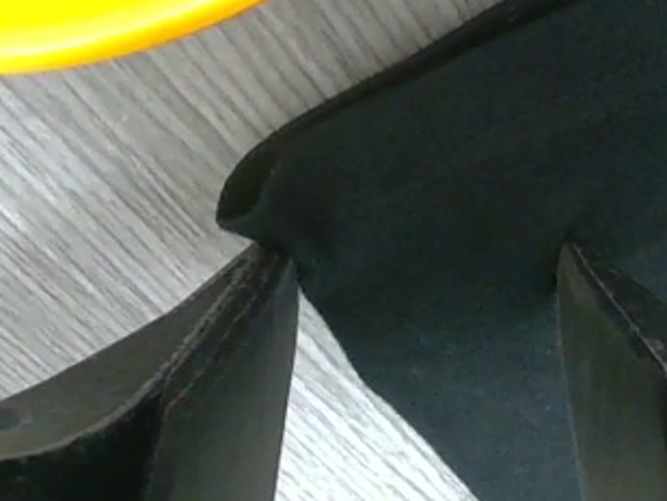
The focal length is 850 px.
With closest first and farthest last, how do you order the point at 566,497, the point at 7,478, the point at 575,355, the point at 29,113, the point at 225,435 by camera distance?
the point at 7,478, the point at 225,435, the point at 575,355, the point at 29,113, the point at 566,497

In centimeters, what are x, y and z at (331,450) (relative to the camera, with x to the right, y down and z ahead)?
(0.0, 4.1, 18.1)

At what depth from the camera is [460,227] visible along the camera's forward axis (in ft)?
0.468

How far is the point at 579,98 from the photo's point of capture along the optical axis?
5.07 inches

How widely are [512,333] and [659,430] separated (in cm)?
7.7

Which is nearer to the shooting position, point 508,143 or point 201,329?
point 201,329

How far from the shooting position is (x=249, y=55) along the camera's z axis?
13.4 cm

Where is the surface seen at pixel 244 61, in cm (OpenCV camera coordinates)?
(-1.4, -3.0, 13.5)

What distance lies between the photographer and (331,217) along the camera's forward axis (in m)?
0.142

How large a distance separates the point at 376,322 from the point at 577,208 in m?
0.042

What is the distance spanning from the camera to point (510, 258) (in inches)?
5.78

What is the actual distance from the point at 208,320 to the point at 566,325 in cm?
5.7

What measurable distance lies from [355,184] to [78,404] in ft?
0.219

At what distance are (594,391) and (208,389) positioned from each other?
50 millimetres

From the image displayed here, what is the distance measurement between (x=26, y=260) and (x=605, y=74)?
0.350 feet

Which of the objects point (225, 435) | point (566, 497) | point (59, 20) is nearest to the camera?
point (59, 20)

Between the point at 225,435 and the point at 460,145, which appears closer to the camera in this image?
the point at 225,435

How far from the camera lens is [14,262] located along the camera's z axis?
16.2 cm

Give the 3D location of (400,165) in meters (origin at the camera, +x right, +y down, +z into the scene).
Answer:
(0.011, -0.014, 0.137)

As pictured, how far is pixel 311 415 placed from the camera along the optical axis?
17.6cm

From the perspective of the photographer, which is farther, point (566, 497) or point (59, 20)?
point (566, 497)

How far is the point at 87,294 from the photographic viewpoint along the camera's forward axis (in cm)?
16.4

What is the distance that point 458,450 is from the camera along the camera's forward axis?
0.175m
